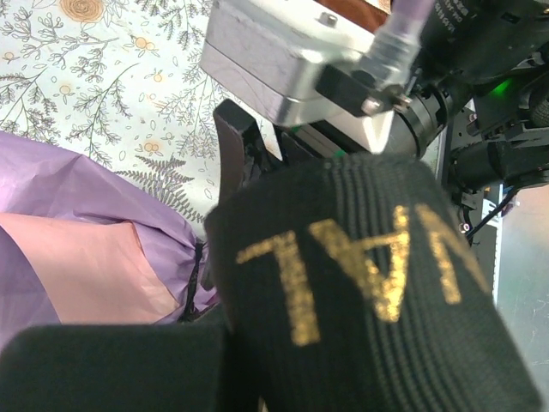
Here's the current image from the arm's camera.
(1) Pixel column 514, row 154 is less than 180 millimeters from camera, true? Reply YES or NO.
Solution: NO.
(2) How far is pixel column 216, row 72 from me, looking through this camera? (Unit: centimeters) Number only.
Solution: 12
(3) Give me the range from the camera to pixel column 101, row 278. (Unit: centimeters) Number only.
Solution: 24
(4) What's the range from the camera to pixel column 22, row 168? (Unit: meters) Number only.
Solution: 0.26
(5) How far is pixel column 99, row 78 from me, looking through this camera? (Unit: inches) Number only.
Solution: 15
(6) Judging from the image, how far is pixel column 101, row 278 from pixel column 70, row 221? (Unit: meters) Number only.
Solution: 0.05
